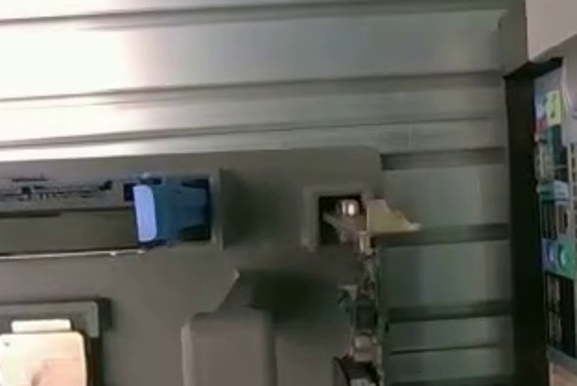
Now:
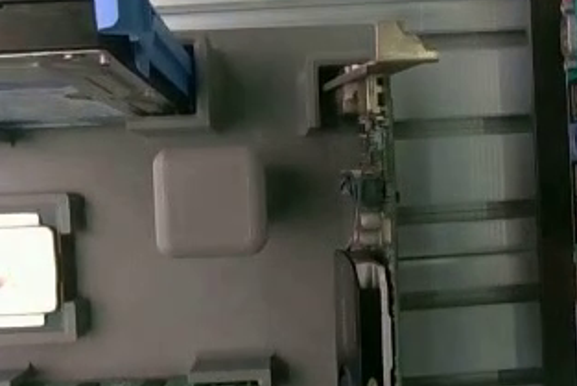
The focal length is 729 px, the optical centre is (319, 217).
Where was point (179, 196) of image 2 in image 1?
[204, 361]
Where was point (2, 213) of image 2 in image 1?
[38, 319]
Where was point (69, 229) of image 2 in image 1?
[97, 333]
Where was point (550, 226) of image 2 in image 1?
[524, 327]
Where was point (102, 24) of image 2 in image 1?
[143, 237]
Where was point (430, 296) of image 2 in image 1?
[421, 385]
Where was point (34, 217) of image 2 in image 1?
[66, 322]
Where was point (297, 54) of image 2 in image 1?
[300, 173]
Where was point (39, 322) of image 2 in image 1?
out of view
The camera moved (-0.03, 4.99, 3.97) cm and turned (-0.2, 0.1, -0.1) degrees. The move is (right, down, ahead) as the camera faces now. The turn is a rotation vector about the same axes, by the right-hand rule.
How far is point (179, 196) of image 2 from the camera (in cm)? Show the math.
In image 1: (204, 361)
Lens distortion: small
With the camera's turn undone = (204, 361) rotated by (0.2, -0.1, 0.1) degrees = (203, 358)
Shift in y = 358 − 196 = 162 px
Pixels from centre = 358 − 217 = 141 px
Depth = (focal length × move down − pixels from centre × move ahead) / shift = (729 × 4.99 − 141 × 3.97) / 162 = (3637.71 − 559.77) / 162 = 3077.94 / 162 = 19.0 cm
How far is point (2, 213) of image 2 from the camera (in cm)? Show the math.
In image 1: (38, 319)
Lens distortion: small
With the camera's turn undone = (38, 319) rotated by (0.2, -0.1, 0.1) degrees = (36, 316)
Shift in y = 316 − 213 = 103 px
Pixels from centre = 316 − 217 = 99 px
Depth = (focal length × move down − pixels from centre × move ahead) / shift = (729 × 4.99 − 99 × 3.97) / 103 = (3637.71 − 393.03) / 103 = 3244.68 / 103 = 31.5 cm
